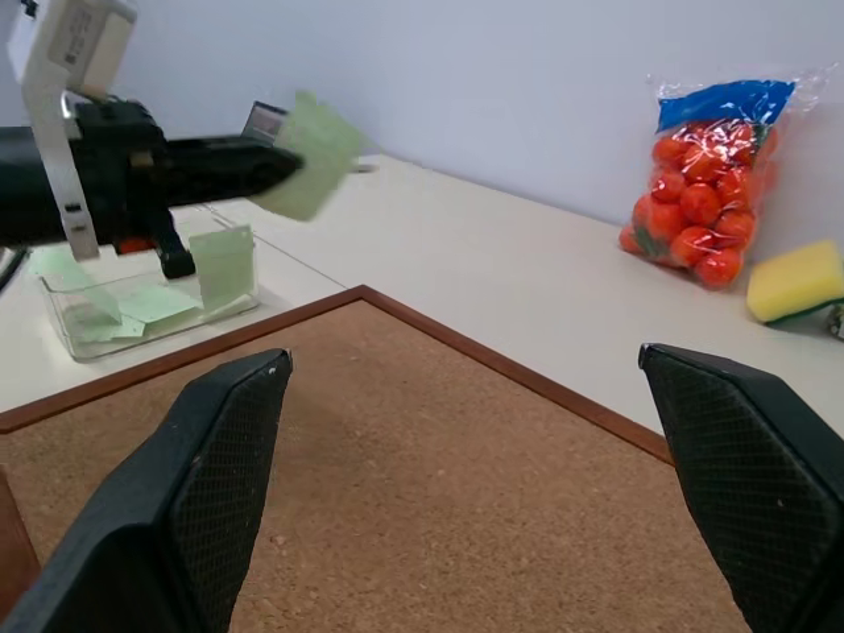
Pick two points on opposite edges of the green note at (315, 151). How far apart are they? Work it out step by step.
True size ≈ 6.8 cm
Endpoints: (286, 215), (334, 112)
Size in the image = √((334 - 286)² + (215 - 112)²) = 114 px
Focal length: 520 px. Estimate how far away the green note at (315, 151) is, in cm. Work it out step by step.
Distance = focal length × true size / size in the image = 520 × 6.8 / 114 = 31.0 cm
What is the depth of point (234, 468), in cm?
7.1
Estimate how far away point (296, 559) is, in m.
0.22
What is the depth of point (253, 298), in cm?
43.7
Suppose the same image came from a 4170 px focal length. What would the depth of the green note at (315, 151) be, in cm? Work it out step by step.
Distance = focal length × true size / size in the image = 4170 × 6.8 / 114 = 248.7 cm
